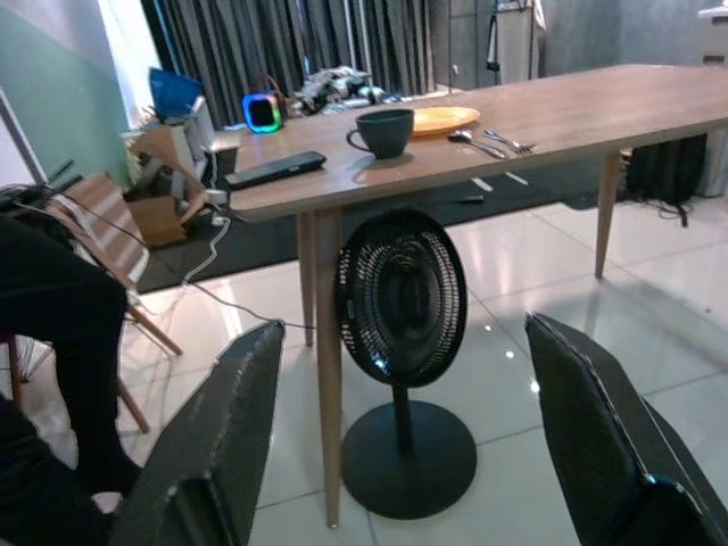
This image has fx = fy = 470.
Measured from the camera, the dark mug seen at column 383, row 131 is 67.5cm away.
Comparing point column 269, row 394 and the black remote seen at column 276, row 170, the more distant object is the black remote seen at column 276, row 170.
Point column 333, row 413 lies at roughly 81.8cm from the camera.
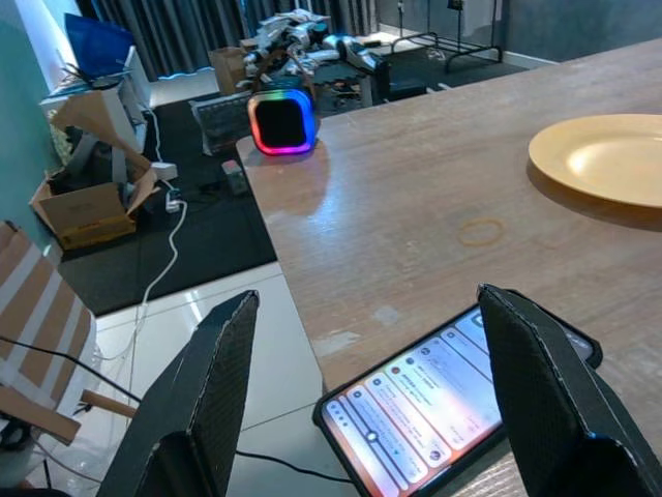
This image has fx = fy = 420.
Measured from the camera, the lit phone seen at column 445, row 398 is 22.3cm away.
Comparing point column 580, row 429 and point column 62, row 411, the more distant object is point column 62, row 411.
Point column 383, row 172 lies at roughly 48.3cm from the camera.
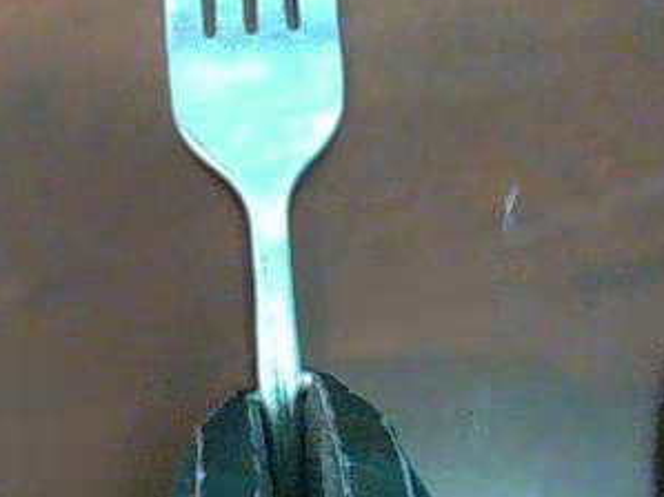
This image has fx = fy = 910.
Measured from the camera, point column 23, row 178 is 11.3cm away.
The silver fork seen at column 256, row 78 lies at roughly 11.0cm from the camera.
